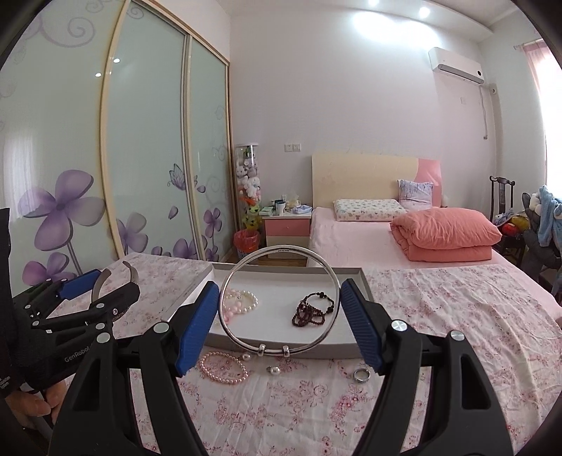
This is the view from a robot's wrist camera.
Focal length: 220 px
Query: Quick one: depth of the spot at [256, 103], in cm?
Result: approx. 210.3 cm
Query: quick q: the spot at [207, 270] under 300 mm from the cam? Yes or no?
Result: no
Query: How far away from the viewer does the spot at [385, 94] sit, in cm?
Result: approx. 182.6 cm
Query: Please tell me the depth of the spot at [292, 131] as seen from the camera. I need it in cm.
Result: approx. 214.1 cm
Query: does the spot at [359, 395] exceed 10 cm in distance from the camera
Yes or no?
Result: yes
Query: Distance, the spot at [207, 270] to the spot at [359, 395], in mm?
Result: approx. 376 mm
